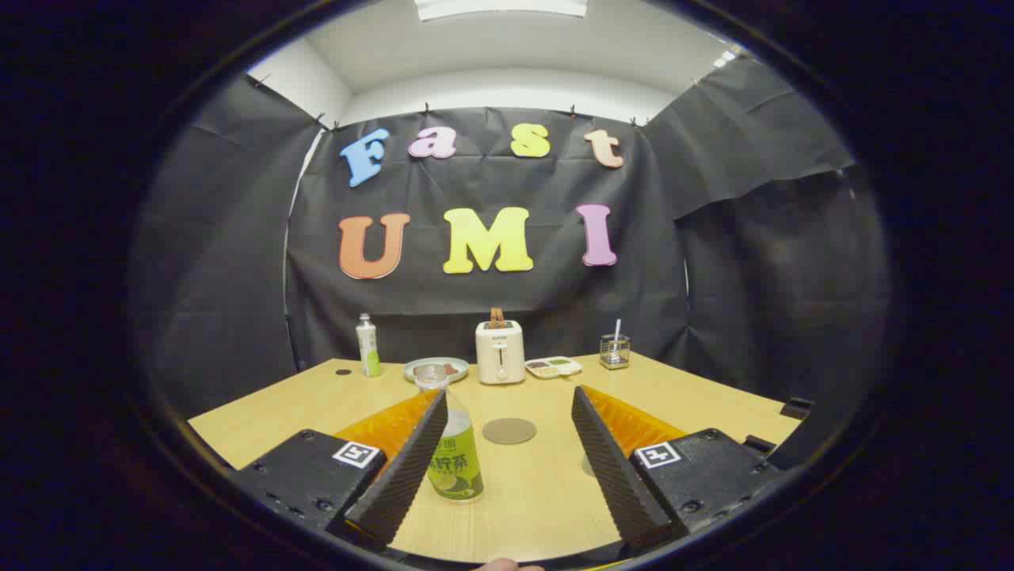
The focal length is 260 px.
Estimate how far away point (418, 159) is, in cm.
93.4
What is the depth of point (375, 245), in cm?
86.7
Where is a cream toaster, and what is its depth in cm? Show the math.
Position in the image: (497, 342)
Opposite edges: (476, 353), (523, 350)
Span in the image = √((523 − 476)² + (353 − 350)²) = 47 px
Physical span ≈ 12.0 cm
Distance = focal length × physical span / span in the image = 260 × 12.0 / 47 = 66.4 cm
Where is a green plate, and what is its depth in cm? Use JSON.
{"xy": [459, 363], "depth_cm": 75.4}
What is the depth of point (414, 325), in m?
0.867
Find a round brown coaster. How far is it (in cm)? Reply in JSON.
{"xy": [505, 431], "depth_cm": 37.7}
